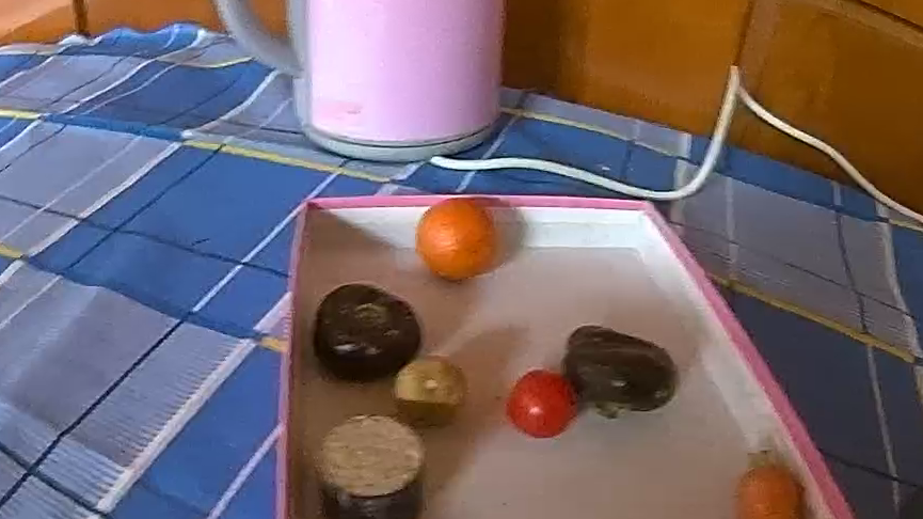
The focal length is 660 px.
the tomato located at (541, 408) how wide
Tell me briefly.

Just about 25 millimetres.

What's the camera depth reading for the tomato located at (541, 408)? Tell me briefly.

Its depth is about 237 millimetres.

